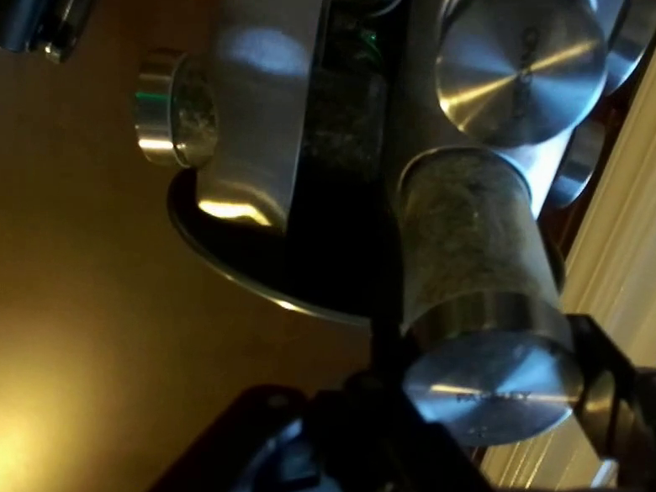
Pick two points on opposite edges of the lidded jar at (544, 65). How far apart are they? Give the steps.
Actual span ≈ 4.7 cm
Edge pixels: (435, 65), (605, 65)
Span in pixels = 605 - 435 = 170 px
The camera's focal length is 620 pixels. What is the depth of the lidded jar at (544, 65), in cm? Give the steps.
Depth = focal length * actual span / span in pixels = 620 * 4.7 / 170 = 17.1 cm
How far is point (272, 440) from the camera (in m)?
0.10
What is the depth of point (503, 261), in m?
0.15
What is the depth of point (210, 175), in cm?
22.2
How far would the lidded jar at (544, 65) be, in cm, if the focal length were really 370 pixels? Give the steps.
Depth = focal length * actual span / span in pixels = 370 * 4.7 / 170 = 10.2 cm
